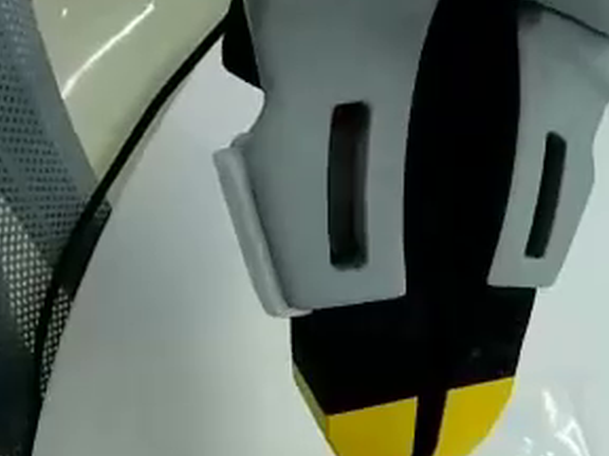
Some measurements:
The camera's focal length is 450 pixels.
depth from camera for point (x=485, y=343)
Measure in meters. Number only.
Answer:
0.091
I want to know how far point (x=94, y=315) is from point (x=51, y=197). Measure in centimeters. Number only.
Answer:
6.9
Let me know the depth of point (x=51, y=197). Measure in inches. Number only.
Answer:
8.1
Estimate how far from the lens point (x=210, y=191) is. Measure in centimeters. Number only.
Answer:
24.8
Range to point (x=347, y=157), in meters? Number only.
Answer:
0.076
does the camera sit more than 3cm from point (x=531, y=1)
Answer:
yes
